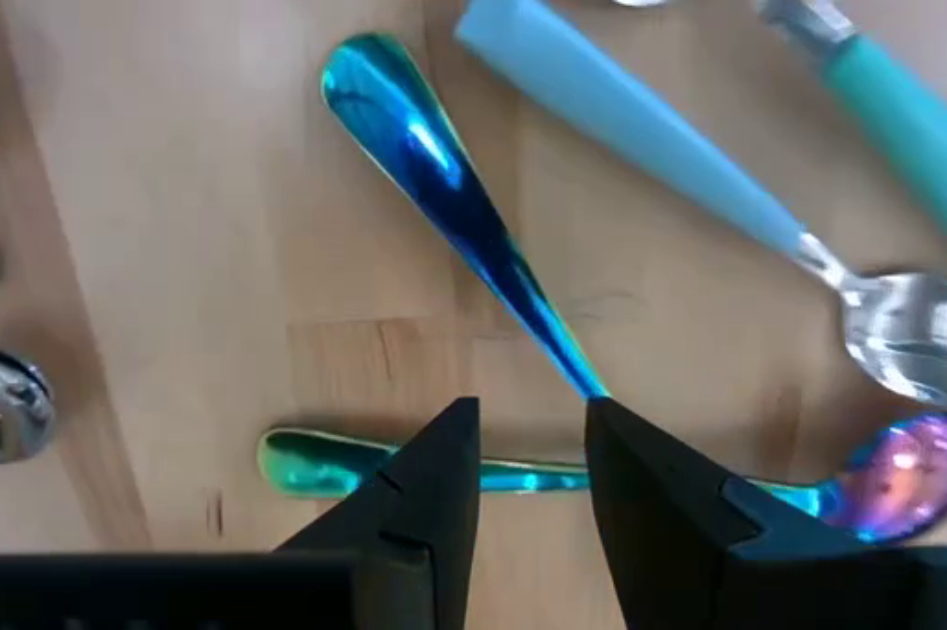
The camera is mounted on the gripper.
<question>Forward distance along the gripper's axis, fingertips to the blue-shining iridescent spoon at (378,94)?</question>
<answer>~1.3 in</answer>
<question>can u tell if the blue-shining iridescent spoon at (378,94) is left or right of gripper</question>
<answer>Left</answer>
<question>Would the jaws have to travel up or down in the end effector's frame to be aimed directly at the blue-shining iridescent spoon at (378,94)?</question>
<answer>Up</answer>
